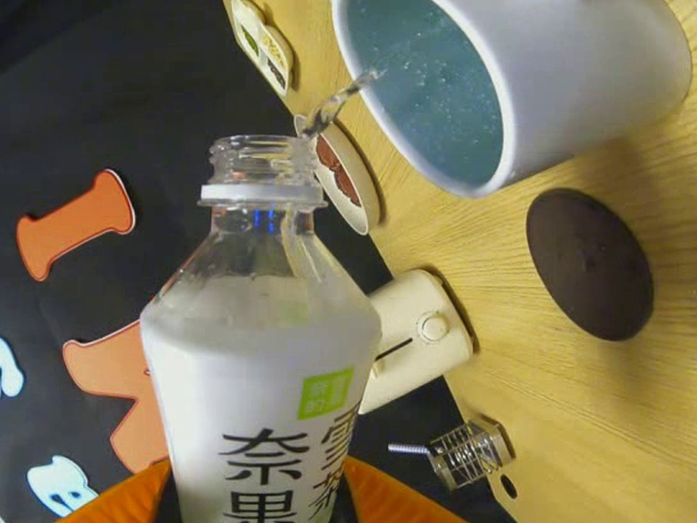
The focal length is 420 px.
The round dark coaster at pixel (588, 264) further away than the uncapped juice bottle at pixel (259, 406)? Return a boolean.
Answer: True
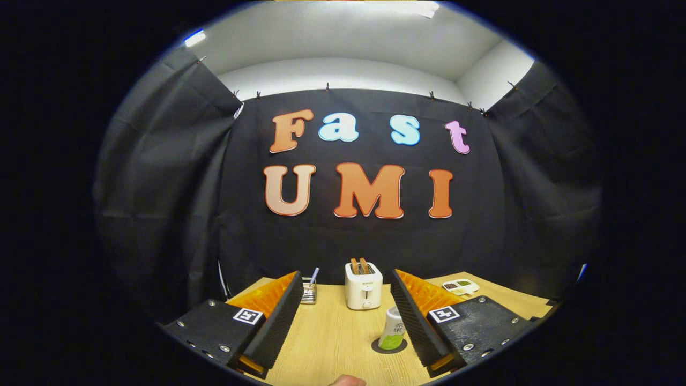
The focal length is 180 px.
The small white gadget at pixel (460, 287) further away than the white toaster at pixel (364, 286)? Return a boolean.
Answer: True
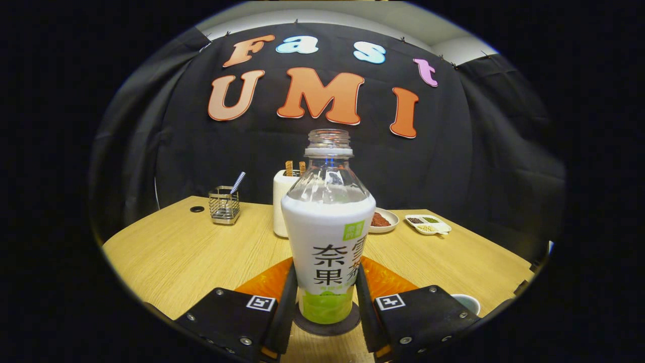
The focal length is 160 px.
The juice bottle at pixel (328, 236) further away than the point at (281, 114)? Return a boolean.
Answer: False
